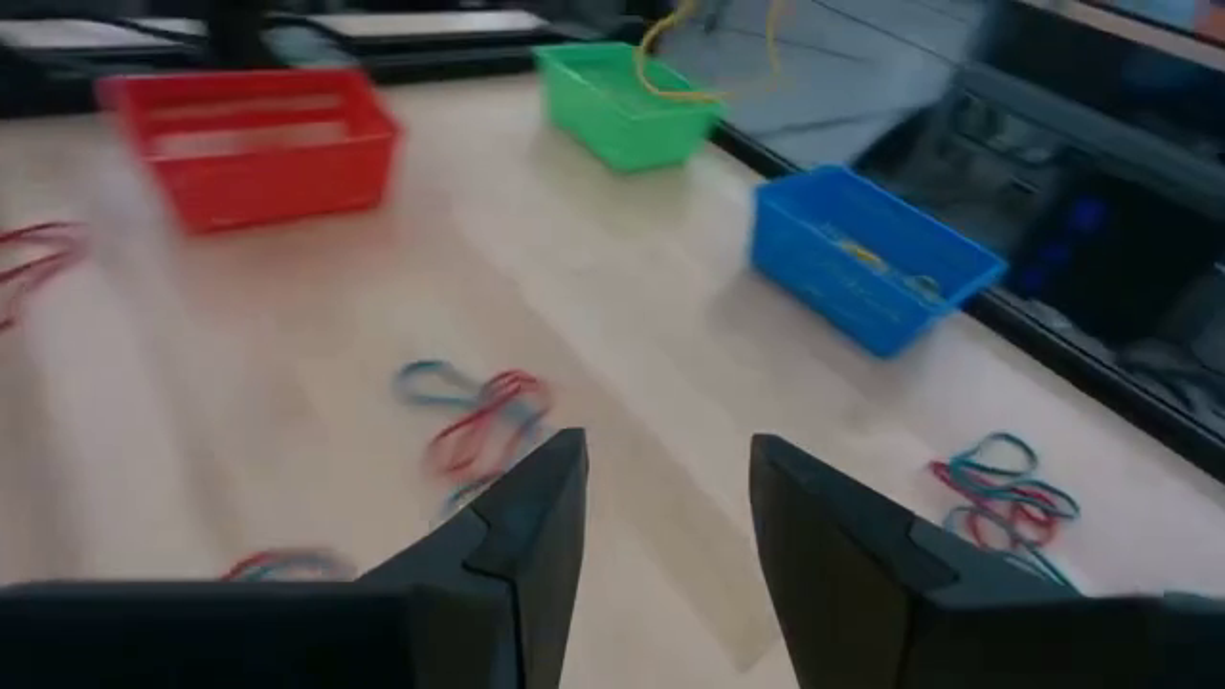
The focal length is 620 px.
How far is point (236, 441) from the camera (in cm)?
28.1
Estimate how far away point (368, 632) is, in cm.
3.5
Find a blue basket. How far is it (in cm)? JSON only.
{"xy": [824, 247], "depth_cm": 40.5}
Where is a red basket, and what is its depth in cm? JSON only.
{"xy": [309, 155], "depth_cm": 37.6}
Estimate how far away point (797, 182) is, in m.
0.466
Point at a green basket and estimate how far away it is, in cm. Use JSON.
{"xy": [644, 131], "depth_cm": 51.0}
